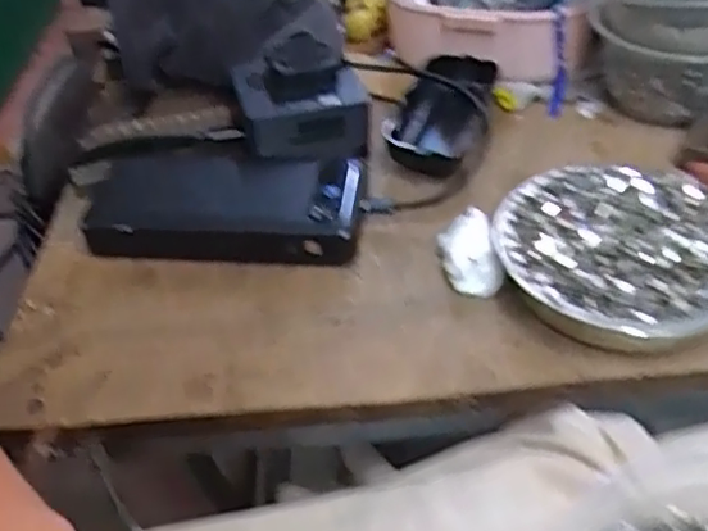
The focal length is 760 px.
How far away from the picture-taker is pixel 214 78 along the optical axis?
0.551 meters

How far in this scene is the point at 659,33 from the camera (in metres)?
0.448

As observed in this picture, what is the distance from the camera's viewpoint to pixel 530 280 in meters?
0.357

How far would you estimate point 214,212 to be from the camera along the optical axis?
16.59 inches

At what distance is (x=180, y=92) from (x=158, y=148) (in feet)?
0.238

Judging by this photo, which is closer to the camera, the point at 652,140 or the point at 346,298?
the point at 346,298

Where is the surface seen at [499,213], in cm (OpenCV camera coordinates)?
(7.5, -2.7, 39.6)

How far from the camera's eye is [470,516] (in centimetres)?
32.8

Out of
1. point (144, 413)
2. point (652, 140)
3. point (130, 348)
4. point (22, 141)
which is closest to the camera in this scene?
point (144, 413)

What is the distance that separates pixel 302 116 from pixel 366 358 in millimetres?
161

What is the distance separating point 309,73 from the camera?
0.469m

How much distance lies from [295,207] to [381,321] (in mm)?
81

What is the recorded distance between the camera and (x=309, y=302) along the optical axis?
1.285ft

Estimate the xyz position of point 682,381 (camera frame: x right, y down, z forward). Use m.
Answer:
(0.151, 0.053, 0.351)

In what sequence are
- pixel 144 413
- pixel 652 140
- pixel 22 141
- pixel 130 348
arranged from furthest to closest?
pixel 22 141
pixel 652 140
pixel 130 348
pixel 144 413

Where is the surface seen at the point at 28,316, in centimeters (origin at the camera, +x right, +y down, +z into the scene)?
(-17.3, 2.7, 40.4)

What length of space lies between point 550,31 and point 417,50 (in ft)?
0.291

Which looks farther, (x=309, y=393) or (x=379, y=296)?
(x=379, y=296)

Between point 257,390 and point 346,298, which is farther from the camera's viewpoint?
point 346,298

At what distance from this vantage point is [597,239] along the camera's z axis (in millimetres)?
372

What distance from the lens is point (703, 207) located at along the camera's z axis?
1.268 ft

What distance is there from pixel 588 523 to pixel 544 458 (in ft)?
0.132

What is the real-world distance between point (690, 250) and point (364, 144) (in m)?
0.202
